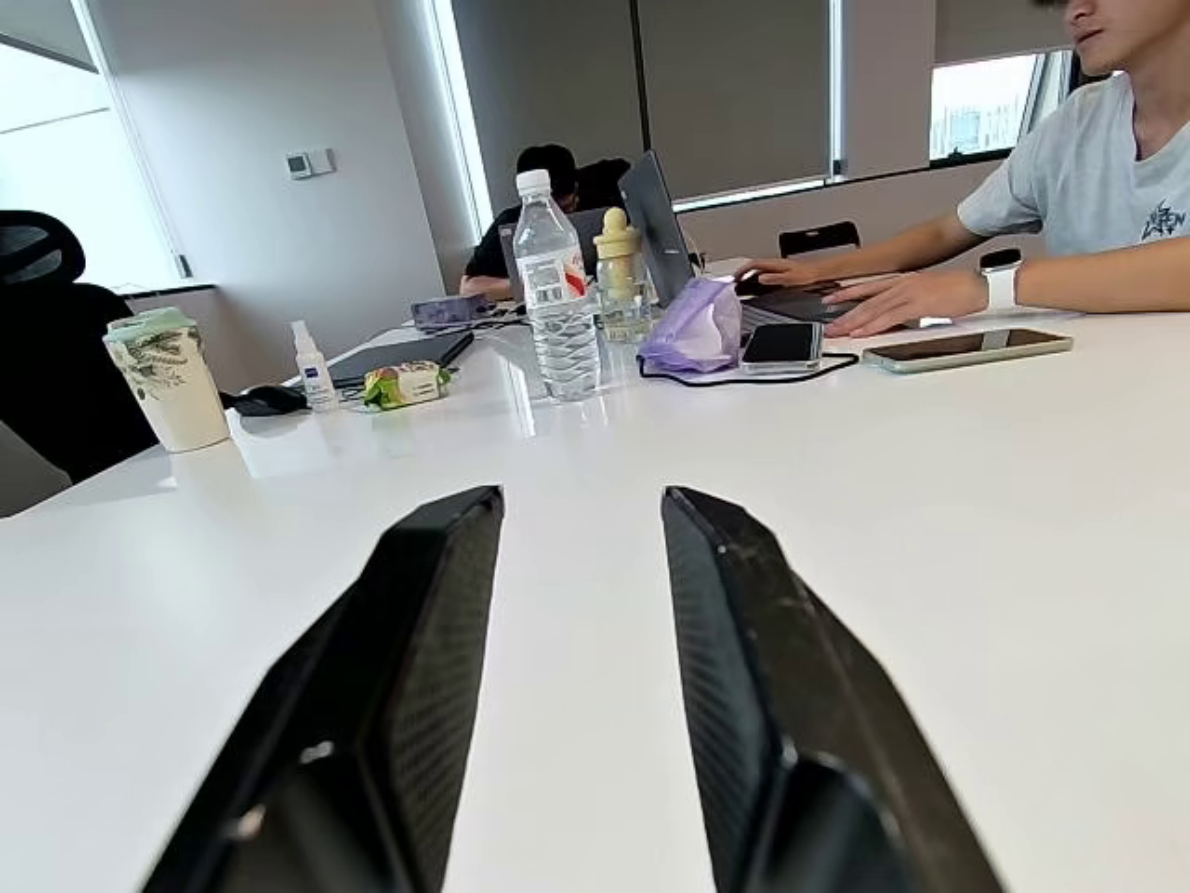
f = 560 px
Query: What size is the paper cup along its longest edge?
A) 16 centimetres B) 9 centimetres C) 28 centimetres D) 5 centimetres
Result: A
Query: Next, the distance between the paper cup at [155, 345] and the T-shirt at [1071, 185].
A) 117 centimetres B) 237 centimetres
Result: A
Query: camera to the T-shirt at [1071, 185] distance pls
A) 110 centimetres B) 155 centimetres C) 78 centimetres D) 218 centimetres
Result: C
